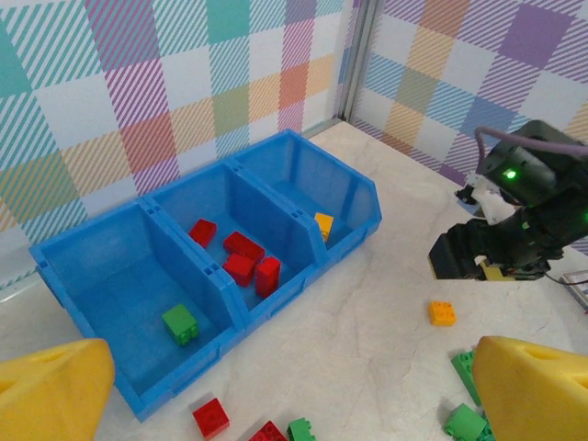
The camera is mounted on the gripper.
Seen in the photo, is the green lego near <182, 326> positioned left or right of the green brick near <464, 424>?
left
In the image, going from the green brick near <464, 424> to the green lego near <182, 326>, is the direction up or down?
up
